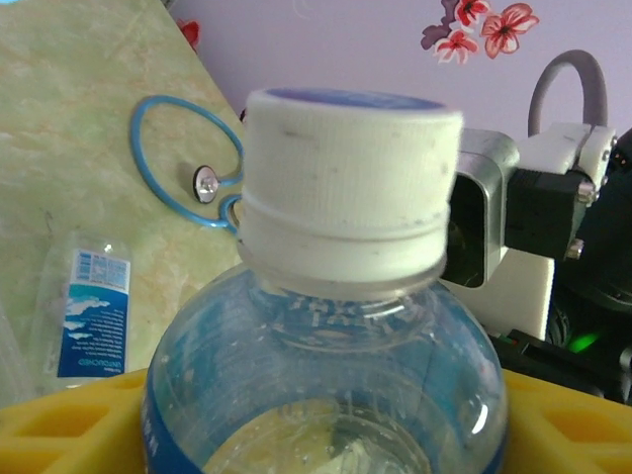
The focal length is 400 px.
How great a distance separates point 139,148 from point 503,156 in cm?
41.9

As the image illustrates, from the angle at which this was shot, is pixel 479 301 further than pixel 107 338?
No

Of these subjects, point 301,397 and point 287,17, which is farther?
point 287,17

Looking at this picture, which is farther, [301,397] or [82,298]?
[82,298]

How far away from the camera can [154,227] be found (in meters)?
0.406

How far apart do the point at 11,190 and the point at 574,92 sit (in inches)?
25.01

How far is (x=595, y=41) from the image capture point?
49.1 cm

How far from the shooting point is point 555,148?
0.350 feet

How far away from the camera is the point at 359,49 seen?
1.944 ft

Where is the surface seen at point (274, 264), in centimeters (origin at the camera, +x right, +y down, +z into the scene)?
(-0.7, 0.4, 6.3)

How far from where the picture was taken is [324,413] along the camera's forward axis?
61 mm

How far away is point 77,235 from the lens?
1.114ft

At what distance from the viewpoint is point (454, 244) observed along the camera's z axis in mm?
111

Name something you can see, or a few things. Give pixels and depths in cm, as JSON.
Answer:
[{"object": "white cap", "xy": [348, 186], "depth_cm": 5.5}]

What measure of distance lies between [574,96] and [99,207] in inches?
23.00

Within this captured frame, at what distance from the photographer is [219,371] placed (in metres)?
0.064

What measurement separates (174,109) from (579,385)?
525 mm

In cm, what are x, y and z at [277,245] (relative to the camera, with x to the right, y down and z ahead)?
(-0.6, 0.1, 6.2)
